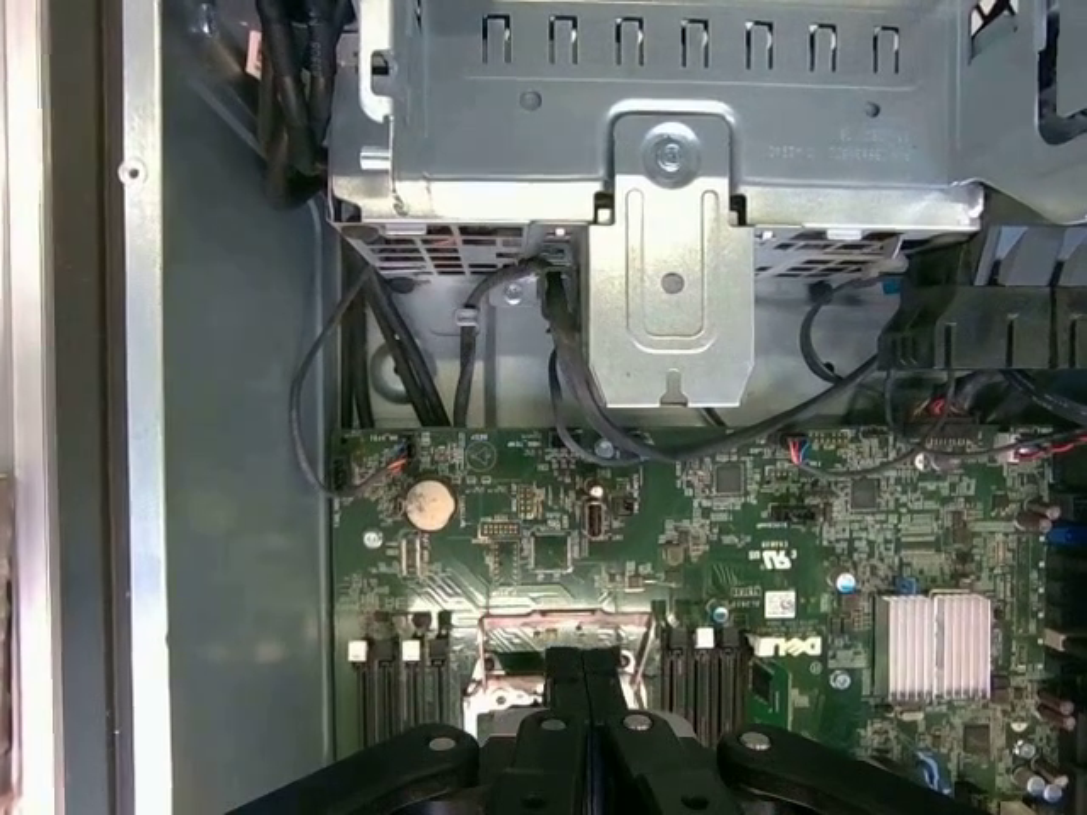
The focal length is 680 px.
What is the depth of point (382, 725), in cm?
27.0
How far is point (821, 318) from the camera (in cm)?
29.4
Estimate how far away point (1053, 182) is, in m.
0.160
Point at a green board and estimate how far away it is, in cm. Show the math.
Position in the image: (744, 544)
Edges: (333, 586), (1038, 632)
Size in the image = √((1038 − 333)² + (632 − 586)²) = 706 px
Actual size ≈ 30.0 cm
Depth = focal length × actual size ÷ size in the image = 680 × 30.0 ÷ 706 = 28.9 cm
